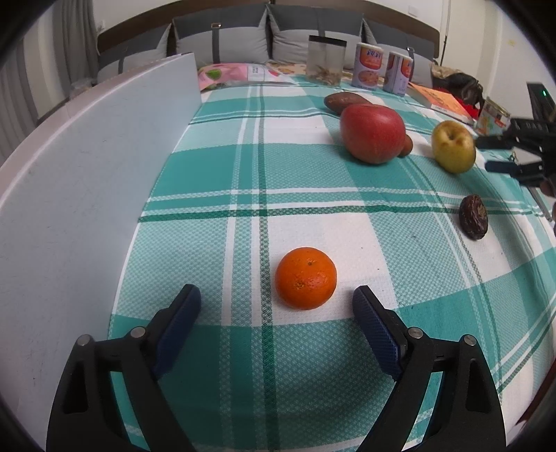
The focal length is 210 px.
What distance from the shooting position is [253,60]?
2.980 ft

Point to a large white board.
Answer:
(86, 180)

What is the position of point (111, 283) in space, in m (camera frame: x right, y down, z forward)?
(-0.109, 0.036, 0.110)

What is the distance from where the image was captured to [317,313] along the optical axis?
0.110m

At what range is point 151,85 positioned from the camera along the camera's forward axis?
14.1 cm

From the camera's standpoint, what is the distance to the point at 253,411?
77 mm

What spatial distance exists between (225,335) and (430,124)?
46.1cm

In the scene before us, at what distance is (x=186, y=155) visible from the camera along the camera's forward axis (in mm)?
203

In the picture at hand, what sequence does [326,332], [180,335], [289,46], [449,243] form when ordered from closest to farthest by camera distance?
[180,335], [326,332], [449,243], [289,46]

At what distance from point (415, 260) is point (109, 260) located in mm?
210

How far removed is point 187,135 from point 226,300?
0.216 m

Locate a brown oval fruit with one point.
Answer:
(344, 101)

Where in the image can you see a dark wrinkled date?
(473, 217)

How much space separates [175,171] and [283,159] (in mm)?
104

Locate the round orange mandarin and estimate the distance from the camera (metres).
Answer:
(305, 278), 0.100 metres

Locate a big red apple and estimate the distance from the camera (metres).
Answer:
[373, 132], 0.162 metres

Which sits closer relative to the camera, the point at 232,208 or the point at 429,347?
the point at 429,347

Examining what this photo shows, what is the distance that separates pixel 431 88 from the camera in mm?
919

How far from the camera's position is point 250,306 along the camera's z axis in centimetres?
11.3

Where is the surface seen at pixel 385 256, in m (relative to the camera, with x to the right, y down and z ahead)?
(0.074, 0.017, 0.130)

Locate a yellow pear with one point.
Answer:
[453, 146]

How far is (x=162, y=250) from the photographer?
0.133 metres
